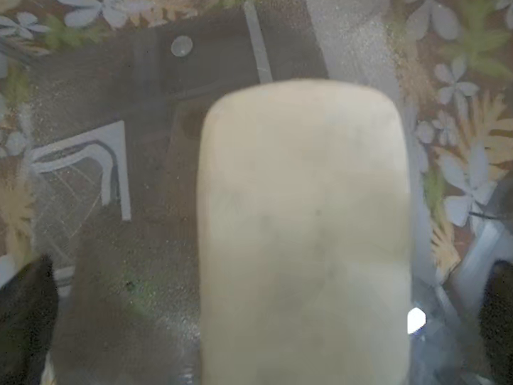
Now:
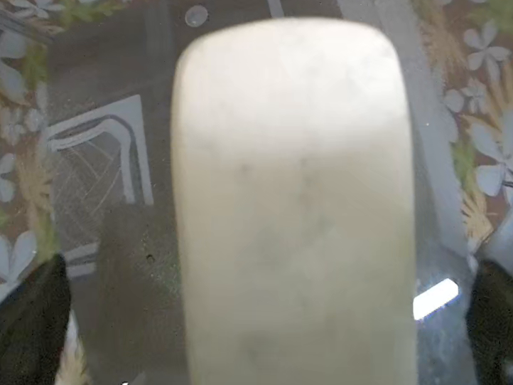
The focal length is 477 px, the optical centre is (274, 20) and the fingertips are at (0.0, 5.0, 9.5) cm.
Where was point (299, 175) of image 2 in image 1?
[313, 226]
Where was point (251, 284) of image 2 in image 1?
[267, 325]
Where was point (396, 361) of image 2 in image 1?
out of view
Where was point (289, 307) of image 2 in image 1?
[300, 344]
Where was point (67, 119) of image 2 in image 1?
[51, 143]
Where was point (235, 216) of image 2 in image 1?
[255, 263]
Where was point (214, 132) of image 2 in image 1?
[238, 185]
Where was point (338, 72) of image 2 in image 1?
[350, 132]
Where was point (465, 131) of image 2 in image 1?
[435, 162]
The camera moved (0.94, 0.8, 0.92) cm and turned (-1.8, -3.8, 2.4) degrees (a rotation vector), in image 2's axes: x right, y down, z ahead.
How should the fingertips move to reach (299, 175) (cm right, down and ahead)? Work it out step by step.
Same point in image 1: (313, 226)
Lens distortion: small
Corrected for the turn = (313, 226) rotated by (1.8, 3.8, -2.4) degrees = (353, 208)
Shift in x = 353 - 299 = 54 px
Pixels from centre = 353 - 274 = 79 px
Depth = (focal length * move right - pixels from centre * move ahead) / shift = (477 * 0.94 - 79 * 0.92) / 54 = (448.38 - 72.68) / 54 = 375.7 / 54 = 7.0 cm
Right of the camera: about 0.4 cm
Down from the camera: about 2.1 cm
From the fingertips = (right, down, depth) - fingertips = (0.4, 2.1, 7.0) - (0.0, 5.0, 9.5) = (0.4, -2.9, -2.5) cm
Would the fingertips close on that exact spot? no
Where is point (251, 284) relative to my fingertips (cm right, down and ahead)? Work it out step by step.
Same point in image 1: (267, 325)
Lens distortion: small
Corrected for the turn = (267, 325) rotated by (1.8, 3.8, -2.4) degrees = (311, 304)
Shift in x = 311 - 251 = 60 px
Pixels from centre = 311 - 274 = 37 px
Depth = (focal length * move right - pixels from centre * move ahead) / shift = (477 * 0.94 - 37 * 0.92) / 60 = (448.38 - 34.04) / 60 = 414.34 / 60 = 6.9 cm
Right of the camera: about -0.3 cm
Down from the camera: about 3.6 cm
From the fingertips = (right, down, depth) - fingertips = (-0.3, 3.6, 6.9) - (0.0, 5.0, 9.5) = (-0.3, -1.4, -2.6) cm
Would the fingertips close on that exact spot? no
